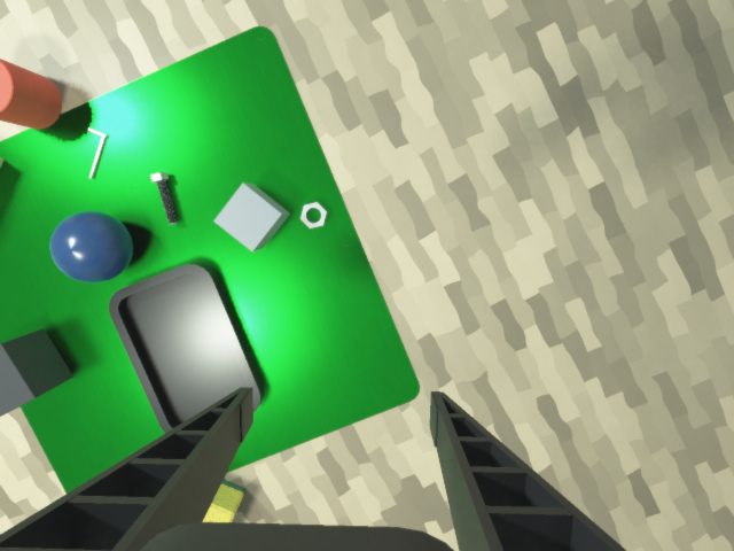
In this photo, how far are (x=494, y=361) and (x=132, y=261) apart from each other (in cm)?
32.3

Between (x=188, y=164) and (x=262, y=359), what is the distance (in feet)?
0.577

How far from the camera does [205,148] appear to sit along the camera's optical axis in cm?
39.8

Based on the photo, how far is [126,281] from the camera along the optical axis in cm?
41.3

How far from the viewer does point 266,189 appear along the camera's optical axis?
1.318ft

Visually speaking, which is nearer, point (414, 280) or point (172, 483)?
point (172, 483)

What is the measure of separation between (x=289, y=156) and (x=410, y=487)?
31.0cm

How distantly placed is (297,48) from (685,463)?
1.606 ft

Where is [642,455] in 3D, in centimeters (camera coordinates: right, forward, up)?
(24.6, 43.0, -16.0)

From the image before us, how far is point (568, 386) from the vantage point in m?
0.422

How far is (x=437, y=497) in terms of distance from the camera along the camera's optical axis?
0.438 m

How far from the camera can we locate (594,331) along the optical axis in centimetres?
41.6

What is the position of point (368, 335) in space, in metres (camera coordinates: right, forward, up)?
(0.001, 0.417, -0.052)

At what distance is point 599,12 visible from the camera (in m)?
0.381

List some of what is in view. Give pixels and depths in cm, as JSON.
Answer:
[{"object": "block", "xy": [251, 217], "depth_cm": 36.8}, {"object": "hex key", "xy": [99, 150], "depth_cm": 39.6}, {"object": "ball", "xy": [91, 247], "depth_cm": 35.6}, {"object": "nut", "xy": [307, 220], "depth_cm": 39.5}, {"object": "cylinder", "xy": [28, 98], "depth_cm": 35.5}, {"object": "bolt", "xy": [164, 195], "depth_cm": 39.4}]

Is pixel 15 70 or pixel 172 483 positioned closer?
pixel 172 483

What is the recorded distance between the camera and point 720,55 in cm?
38.4
